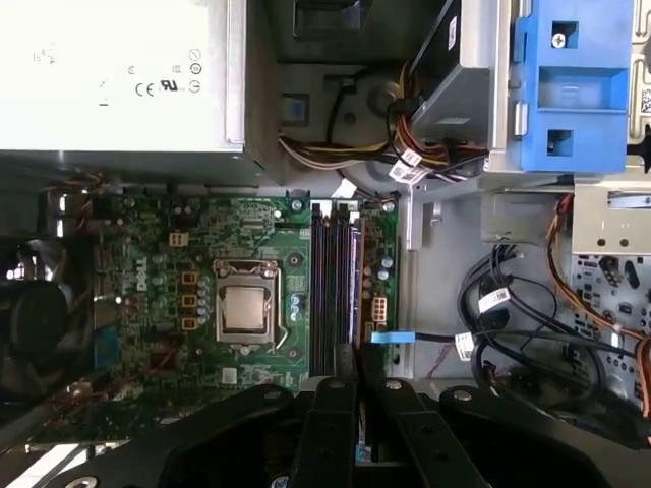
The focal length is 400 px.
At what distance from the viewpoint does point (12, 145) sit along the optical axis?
17.2cm

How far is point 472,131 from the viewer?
28.4cm

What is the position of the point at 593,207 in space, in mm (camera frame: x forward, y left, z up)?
(173, -116, 18)

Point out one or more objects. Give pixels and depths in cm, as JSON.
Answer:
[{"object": "square silver processor", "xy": [248, 311], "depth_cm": 31.7}, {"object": "blue drive bracket", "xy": [570, 92], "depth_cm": 16.5}, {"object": "motherboard", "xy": [164, 265], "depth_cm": 31.9}]

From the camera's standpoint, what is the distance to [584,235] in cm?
17.3

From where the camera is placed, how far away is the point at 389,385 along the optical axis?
12.0 centimetres

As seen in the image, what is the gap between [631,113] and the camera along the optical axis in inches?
6.73

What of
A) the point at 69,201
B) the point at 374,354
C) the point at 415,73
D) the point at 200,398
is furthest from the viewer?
the point at 200,398

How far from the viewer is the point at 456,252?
0.34m

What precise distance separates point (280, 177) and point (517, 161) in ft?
0.57

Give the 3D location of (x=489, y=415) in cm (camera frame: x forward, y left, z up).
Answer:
(10.0, -4.1, -4.2)

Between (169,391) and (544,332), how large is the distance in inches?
11.40

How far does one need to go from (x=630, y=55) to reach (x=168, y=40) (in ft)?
0.62

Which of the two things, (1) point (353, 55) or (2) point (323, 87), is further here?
(2) point (323, 87)

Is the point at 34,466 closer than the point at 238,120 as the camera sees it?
No

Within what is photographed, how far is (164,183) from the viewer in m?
0.32

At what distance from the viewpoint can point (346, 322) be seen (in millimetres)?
314

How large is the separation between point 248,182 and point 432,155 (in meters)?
0.14
